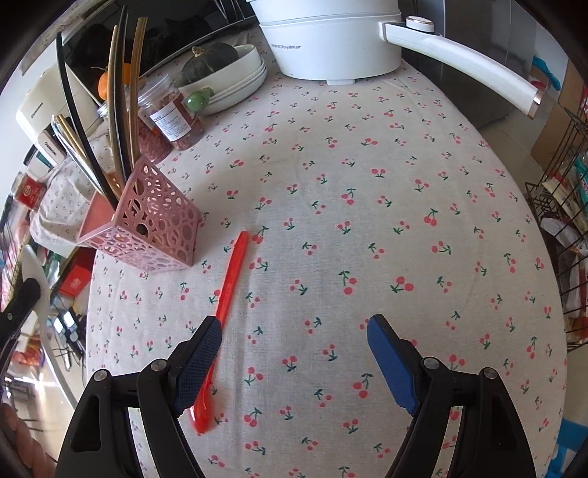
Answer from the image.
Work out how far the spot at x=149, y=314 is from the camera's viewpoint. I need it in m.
About 0.199 metres.
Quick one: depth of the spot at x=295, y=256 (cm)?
About 18.3 centimetres.
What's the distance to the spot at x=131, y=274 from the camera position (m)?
About 0.227 metres.
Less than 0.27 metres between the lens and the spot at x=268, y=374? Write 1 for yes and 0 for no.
1
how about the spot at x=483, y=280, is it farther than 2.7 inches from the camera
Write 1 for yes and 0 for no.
1
